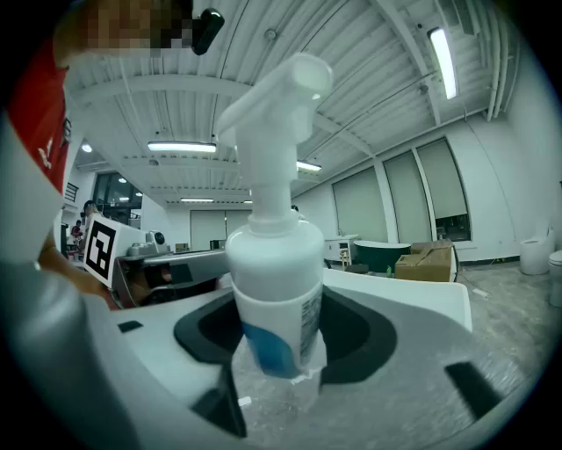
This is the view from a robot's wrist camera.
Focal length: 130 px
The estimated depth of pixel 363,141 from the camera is 102.8 inches.
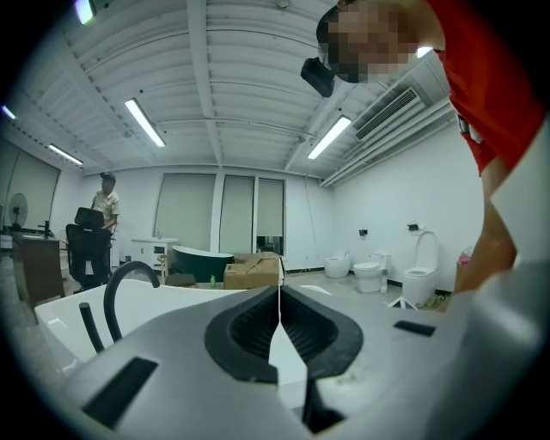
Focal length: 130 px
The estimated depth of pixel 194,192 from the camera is 123.6 inches.
